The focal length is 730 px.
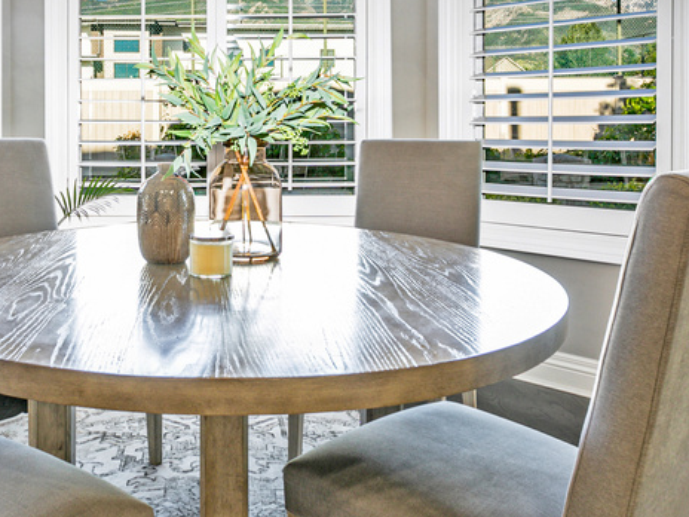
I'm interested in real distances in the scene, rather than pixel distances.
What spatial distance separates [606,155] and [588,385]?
990 mm

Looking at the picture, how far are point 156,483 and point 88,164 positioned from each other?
176cm

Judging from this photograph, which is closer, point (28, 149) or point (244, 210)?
point (244, 210)

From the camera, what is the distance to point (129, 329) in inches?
45.4

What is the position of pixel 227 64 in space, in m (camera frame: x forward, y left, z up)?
(1.56, 0.26, 0.43)

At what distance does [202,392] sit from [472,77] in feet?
9.15

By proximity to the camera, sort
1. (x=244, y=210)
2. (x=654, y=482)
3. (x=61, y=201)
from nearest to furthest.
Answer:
(x=654, y=482) < (x=244, y=210) < (x=61, y=201)

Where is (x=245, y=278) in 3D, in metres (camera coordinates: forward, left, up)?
(1.58, 0.22, -0.04)

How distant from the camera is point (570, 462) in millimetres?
1342

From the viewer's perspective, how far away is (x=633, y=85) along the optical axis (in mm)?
3099

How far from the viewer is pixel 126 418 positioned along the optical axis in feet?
9.08

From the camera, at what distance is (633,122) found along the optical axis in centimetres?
308

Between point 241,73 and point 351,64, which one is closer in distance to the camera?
point 241,73

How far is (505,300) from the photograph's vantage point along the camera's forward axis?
1443mm

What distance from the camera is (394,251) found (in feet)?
6.45

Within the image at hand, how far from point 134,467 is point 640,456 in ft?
5.86

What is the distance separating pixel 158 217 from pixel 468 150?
1223 mm

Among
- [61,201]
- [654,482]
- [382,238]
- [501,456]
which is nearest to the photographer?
[654,482]

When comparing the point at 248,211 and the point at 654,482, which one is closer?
the point at 654,482

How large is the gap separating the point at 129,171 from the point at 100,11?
2.64 feet

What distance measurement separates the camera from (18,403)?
2.86 m

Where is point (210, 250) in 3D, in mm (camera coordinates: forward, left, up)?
(1526, 290, 19)

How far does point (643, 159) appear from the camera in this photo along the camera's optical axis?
3.15 meters
